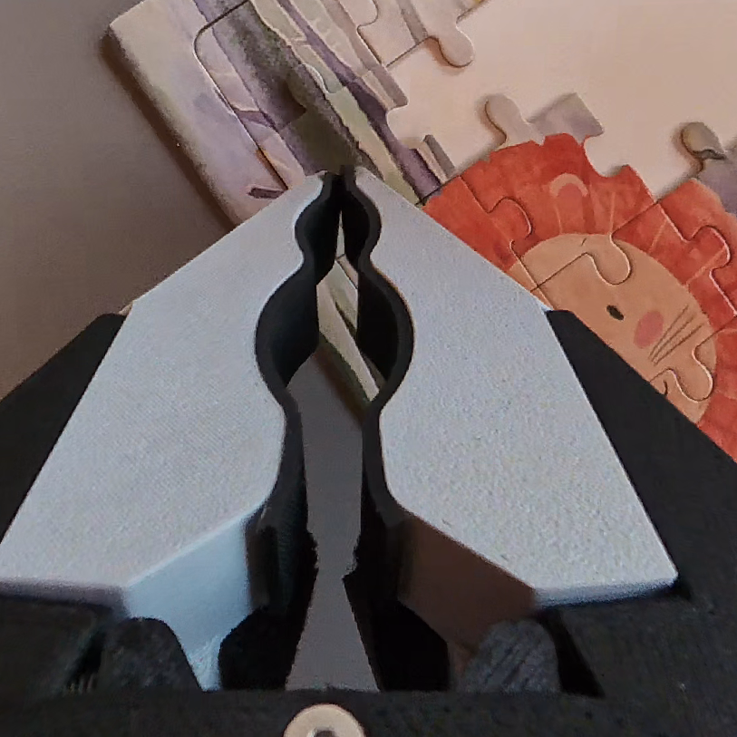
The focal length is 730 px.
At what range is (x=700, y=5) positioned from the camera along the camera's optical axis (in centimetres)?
16.3

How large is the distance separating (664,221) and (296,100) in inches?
3.52

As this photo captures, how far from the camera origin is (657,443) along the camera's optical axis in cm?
8.1

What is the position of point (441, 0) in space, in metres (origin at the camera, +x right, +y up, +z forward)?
(0.018, 0.088, 0.160)

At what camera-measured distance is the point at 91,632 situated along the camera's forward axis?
6.6cm

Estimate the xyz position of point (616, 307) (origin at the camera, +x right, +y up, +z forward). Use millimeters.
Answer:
(57, 16, 169)

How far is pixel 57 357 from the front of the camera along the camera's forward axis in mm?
89

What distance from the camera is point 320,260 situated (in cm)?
12.8

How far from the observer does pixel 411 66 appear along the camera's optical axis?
0.161m

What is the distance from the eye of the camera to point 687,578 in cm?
7.0

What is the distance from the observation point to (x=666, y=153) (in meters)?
0.166

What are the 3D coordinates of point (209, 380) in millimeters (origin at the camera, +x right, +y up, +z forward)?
(-19, 0, 87)

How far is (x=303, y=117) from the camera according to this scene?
0.526 ft

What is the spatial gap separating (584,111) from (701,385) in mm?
68
